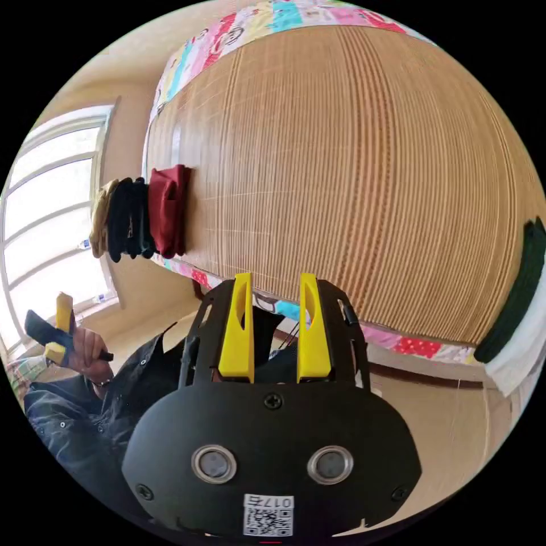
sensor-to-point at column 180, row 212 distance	289 mm
